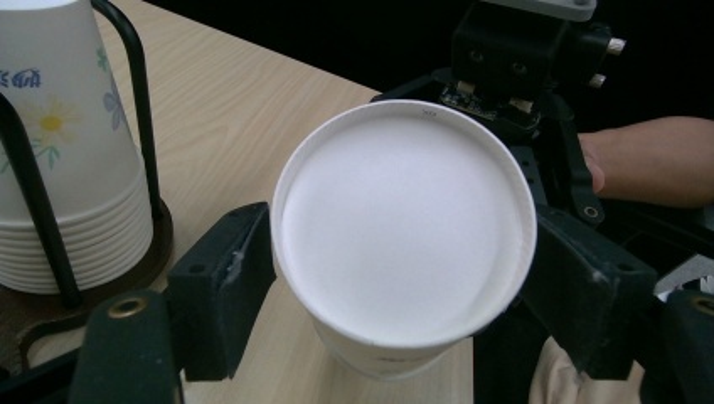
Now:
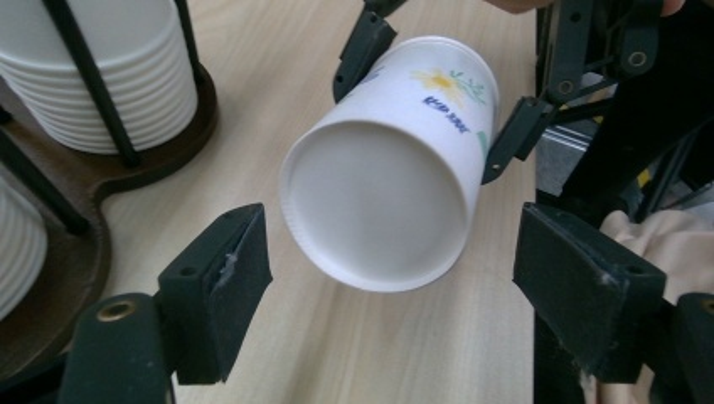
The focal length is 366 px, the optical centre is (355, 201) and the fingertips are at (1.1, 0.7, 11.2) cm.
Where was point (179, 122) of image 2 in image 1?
[130, 260]
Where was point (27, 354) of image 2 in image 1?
out of view
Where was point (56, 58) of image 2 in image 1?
[17, 216]
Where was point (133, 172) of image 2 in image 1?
[72, 313]
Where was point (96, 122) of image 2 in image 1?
[43, 267]
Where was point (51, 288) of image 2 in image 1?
out of view
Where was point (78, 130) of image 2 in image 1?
[23, 274]
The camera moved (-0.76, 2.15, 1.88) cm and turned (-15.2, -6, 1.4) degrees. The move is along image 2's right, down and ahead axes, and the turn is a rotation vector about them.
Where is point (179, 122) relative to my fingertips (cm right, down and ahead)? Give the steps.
Match in image 1: (130, 260)
Lens distortion: small
With the camera's turn undone = (130, 260) rotated by (15.2, 6, -1.4) degrees = (182, 166)
Shift in y = 166 - 122 = 44 px
Pixels from centre = 166 - 201 = -35 px
Depth = (focal length * move down - pixels from centre * move ahead) / shift = (366 * 2.15 - (-35) * 1.88) / 44 = (786.9 - (-65.8)) / 44 = 852.7 / 44 = 19.4 cm
Right of the camera = (x - centre x) * depth / focal length = (179 - 355) * 19.4 / 366 = -9.3 cm
Down from the camera = (y - centre y) * depth / focal length = (122 - 201) * 19.4 / 366 = -4.2 cm
Offset = (right, down, depth) - fingertips = (-9.3, -4.2, 19.4) - (1.1, 0.7, 11.2) = (-10.4, -4.9, 8.2) cm
Is that point where the fingertips would close? no
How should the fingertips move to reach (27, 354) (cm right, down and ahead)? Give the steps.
Match in image 1: out of view, so can't triangulate
Depth by eye: about 12.9 cm
Right of the camera: about -11.7 cm
Down from the camera: about 5.5 cm
Offset = (right, down, depth) - fingertips = (-11.7, 5.5, 12.9) - (1.1, 0.7, 11.2) = (-12.8, 4.8, 1.7) cm
Is that point where the fingertips would close? no
